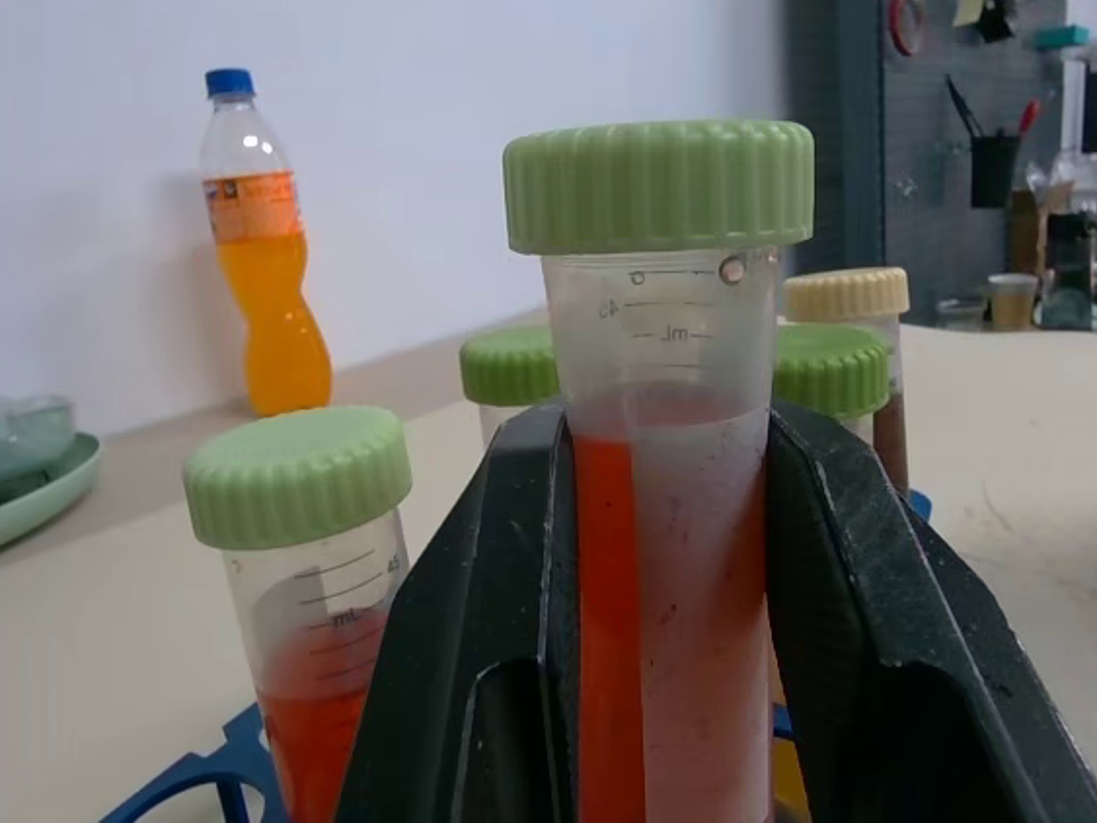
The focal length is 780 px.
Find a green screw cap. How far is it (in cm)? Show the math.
Position in the image: (302, 476)
Opposite edges: (187, 502), (406, 453)
Size in the image = √((406 − 187)² + (502 − 453)²) = 224 px
Physical size ≈ 3.4 cm
Depth = focal length × physical size / size in the image = 780 × 3.4 / 224 = 11.8 cm
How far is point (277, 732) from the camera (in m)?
0.133
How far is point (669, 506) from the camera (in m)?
0.082
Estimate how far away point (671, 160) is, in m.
0.074
